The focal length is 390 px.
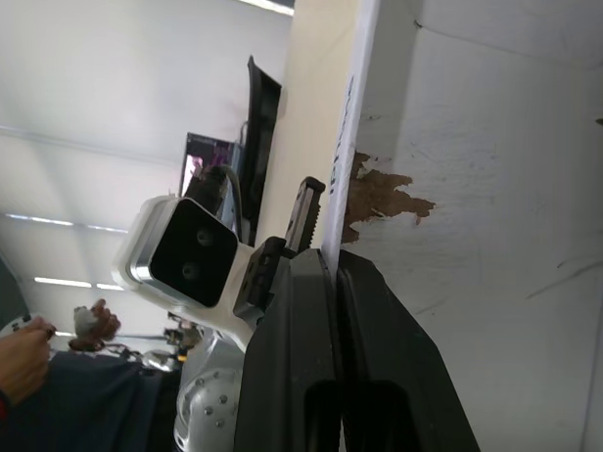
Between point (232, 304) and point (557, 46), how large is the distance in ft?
0.548

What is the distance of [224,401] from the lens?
241 mm

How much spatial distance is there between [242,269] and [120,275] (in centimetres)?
5.6

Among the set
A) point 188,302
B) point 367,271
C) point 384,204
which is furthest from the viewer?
point 188,302

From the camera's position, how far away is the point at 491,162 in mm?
132

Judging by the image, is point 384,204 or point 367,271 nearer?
point 367,271

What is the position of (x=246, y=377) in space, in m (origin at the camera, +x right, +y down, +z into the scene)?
(-0.009, 0.024, 0.062)

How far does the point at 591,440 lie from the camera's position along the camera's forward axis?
0.471ft

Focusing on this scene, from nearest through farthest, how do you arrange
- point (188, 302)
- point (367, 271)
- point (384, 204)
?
point (367, 271) < point (384, 204) < point (188, 302)

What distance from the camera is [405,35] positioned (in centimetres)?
12.9

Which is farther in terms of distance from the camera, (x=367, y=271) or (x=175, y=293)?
(x=175, y=293)

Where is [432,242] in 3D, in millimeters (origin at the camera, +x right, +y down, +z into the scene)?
(43, 5, 128)

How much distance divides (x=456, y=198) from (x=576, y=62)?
0.230 feet

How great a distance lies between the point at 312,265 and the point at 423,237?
0.060m

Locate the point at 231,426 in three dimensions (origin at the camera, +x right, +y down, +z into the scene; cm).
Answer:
(-4.5, 12.7, 24.2)

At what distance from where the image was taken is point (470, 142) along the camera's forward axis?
0.428ft

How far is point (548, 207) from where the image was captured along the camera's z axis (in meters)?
0.138

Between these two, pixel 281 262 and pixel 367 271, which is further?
pixel 281 262

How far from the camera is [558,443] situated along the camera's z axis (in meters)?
0.144

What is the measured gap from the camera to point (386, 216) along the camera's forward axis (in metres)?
0.125

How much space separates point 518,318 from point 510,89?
81 millimetres

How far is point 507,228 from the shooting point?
13.4 centimetres
